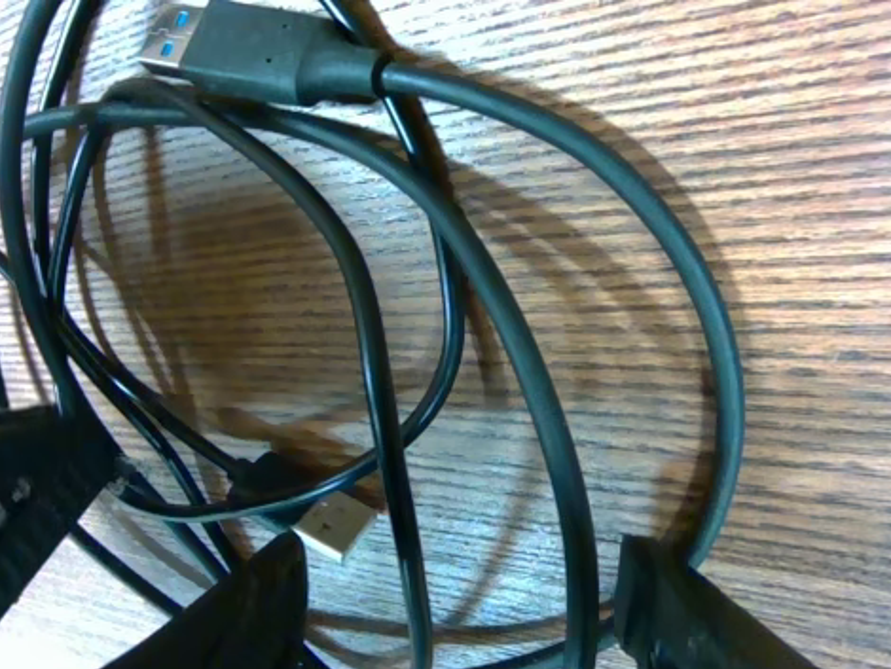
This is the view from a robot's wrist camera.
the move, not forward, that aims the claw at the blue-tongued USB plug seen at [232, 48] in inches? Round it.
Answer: left: 2, up: 3
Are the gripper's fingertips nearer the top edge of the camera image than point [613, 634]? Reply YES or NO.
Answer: YES
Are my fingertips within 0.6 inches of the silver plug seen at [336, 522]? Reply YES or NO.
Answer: NO
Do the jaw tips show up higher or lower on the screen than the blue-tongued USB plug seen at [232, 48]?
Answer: lower
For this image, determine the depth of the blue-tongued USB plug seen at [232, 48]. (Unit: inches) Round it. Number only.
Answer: 4
